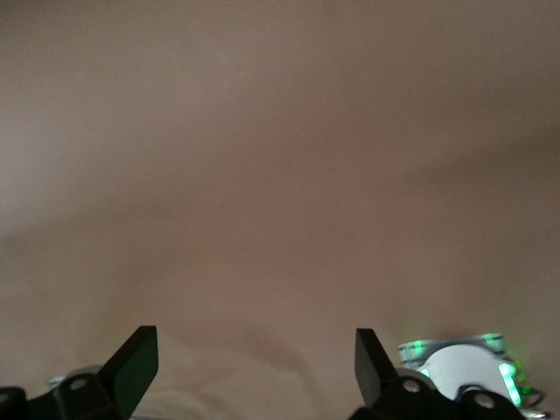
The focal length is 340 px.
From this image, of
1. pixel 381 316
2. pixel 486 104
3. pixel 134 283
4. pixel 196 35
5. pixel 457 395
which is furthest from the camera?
pixel 134 283

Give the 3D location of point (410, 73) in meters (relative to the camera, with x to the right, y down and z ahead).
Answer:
(0.191, -0.204, 0.499)

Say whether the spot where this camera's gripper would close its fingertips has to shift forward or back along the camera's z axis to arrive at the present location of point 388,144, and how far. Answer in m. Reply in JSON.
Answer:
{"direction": "forward", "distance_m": 0.382}

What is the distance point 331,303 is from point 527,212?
1.250ft

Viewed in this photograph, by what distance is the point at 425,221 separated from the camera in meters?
0.585

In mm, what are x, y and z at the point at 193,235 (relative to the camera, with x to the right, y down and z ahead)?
(-180, 50, 690)

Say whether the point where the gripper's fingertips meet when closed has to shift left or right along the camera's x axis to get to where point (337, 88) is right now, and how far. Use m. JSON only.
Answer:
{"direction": "right", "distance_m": 0.097}

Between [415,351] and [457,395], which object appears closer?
[457,395]

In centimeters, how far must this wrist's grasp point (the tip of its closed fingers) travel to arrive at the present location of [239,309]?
60.8

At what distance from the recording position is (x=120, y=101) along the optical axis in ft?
1.981

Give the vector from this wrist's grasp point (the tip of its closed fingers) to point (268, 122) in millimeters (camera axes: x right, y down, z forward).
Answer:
(-13, -208, 405)

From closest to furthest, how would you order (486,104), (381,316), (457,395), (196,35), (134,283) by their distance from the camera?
(486,104)
(196,35)
(457,395)
(381,316)
(134,283)

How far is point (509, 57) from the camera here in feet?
1.530

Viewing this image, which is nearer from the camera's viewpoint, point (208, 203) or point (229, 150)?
point (229, 150)

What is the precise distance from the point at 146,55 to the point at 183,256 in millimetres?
389

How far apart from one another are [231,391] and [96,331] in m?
0.382

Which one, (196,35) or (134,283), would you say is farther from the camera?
(134,283)

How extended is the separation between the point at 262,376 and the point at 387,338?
32.1cm

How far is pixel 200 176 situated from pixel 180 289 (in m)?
0.278

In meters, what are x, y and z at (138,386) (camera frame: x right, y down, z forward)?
(-0.056, 0.068, 0.130)

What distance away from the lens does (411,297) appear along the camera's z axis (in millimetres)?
652

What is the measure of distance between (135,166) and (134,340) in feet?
1.912

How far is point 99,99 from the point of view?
61.0 cm

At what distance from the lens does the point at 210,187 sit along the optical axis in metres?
0.638

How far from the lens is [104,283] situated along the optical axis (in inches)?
31.23

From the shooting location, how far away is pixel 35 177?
70.9 centimetres

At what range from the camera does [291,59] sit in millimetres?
523
